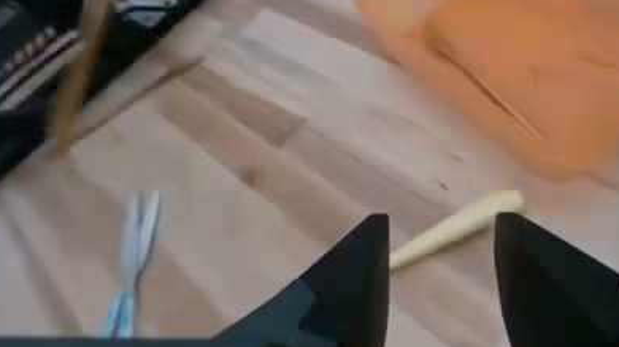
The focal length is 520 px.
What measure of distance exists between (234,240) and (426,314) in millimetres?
182

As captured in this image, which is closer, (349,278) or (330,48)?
(349,278)

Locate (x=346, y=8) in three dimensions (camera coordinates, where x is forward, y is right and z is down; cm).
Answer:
(56.3, 4.2, -18.3)

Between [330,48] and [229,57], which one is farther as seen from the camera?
[229,57]

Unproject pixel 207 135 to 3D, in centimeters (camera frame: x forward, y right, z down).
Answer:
(54.1, -10.1, -3.9)

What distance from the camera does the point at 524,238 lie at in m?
0.09

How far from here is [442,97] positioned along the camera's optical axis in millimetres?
436

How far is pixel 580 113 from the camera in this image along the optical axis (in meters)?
0.37

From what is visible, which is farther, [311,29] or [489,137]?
[311,29]

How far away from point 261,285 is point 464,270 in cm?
15.9

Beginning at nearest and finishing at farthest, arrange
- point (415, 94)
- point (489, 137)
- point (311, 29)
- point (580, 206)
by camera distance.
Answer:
1. point (580, 206)
2. point (489, 137)
3. point (415, 94)
4. point (311, 29)

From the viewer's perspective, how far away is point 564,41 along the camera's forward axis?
41.0 centimetres

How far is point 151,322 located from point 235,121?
0.20m

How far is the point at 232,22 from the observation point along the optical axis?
0.64 metres

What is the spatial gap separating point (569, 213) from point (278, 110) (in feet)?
0.96

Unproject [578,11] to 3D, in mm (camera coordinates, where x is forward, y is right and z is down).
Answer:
(419, 238, -144)

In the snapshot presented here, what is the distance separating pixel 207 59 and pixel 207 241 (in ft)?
0.82

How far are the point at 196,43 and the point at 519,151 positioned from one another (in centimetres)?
42.7

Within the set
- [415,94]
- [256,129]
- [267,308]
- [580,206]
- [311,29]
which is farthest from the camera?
[311,29]

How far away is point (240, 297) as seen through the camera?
0.42 m

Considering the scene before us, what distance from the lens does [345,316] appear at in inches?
2.68

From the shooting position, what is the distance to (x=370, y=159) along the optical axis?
0.43 m

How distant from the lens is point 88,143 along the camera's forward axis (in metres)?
0.62
